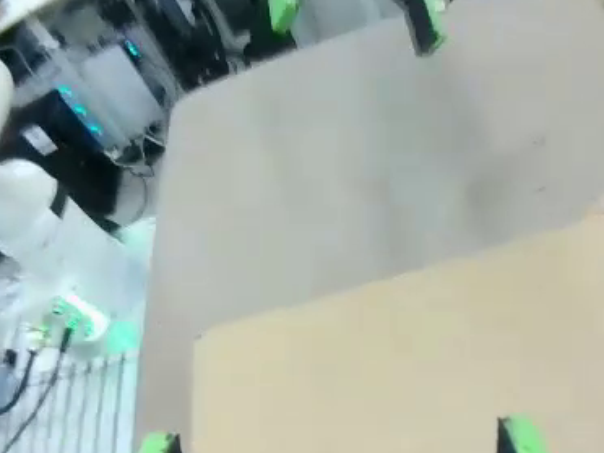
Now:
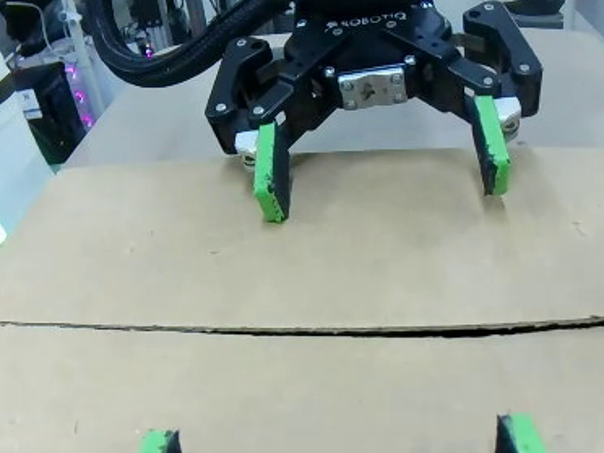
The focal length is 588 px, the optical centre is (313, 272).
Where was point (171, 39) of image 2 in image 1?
[151, 32]
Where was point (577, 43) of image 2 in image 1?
out of view
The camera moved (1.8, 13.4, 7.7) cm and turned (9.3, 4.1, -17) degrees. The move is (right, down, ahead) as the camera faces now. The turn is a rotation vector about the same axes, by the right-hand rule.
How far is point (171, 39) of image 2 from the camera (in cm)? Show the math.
Match in image 1: (151, 32)
Lens distortion: too large to triangulate
Depth ~ 196.4 cm
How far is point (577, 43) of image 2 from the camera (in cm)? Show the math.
Match in image 1: out of view, so can't triangulate
Depth ~ 65.0 cm
